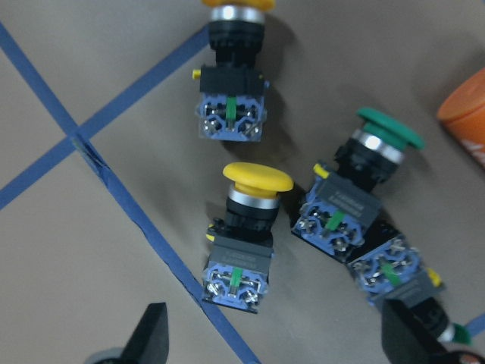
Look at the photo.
Which sideways direction, as seen in the image, moves the gripper toward the green-capped push button @ 381,125?
Right.

Relative to the green-capped push button @ 381,125, where is the yellow mushroom-capped push button @ 255,180 along the camera's left/right, up/down and forward/back axes?
6.2 centimetres left; 2.7 centimetres down; 0.5 centimetres forward.

